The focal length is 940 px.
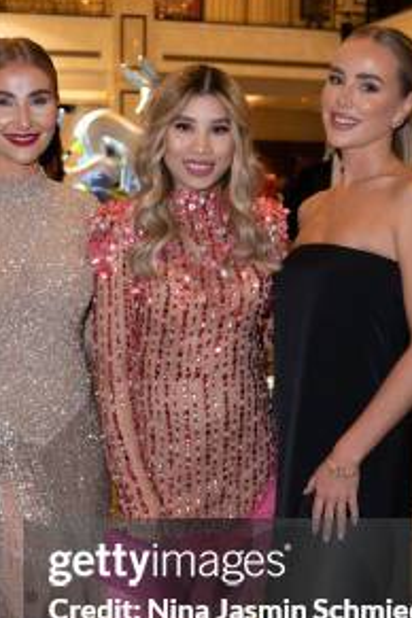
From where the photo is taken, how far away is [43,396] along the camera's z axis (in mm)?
1761

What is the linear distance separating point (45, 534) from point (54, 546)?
0.11 ft

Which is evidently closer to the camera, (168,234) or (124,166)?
(168,234)

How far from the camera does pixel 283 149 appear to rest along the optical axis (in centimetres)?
1878

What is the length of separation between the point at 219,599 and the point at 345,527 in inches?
12.1

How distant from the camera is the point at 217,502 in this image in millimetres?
1864

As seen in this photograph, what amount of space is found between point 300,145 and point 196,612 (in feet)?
58.0

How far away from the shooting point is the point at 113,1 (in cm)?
1248

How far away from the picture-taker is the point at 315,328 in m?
1.77

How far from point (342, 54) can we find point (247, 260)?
0.41 metres

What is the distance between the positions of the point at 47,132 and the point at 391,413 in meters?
0.83

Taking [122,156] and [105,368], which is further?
[122,156]

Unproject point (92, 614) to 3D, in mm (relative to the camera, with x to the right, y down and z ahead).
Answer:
(-229, 620, 1858)

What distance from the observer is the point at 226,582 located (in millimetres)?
1879

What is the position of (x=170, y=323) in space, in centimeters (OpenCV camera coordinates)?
(-7, 3, 179)

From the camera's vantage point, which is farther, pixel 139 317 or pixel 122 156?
pixel 122 156

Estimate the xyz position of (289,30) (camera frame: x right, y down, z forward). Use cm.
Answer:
(112, -379, 1338)

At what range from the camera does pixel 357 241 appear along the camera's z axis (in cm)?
177

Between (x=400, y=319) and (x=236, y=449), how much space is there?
0.40 metres

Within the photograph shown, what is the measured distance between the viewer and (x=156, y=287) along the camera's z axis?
70.1 inches

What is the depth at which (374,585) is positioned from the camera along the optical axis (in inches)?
73.2
